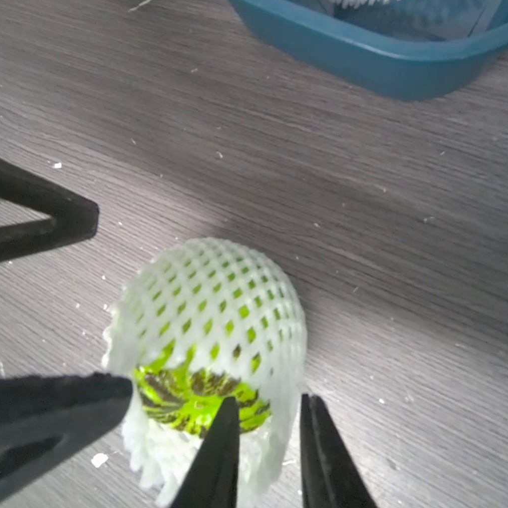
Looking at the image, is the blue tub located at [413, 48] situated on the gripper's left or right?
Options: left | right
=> right
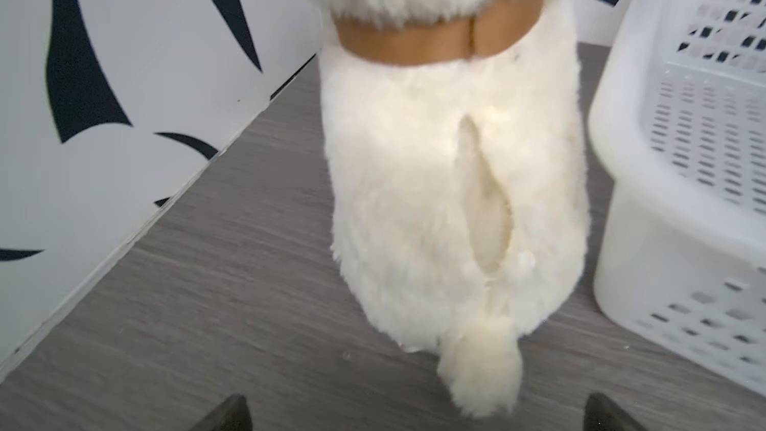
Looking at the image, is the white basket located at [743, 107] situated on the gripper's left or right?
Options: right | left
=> right
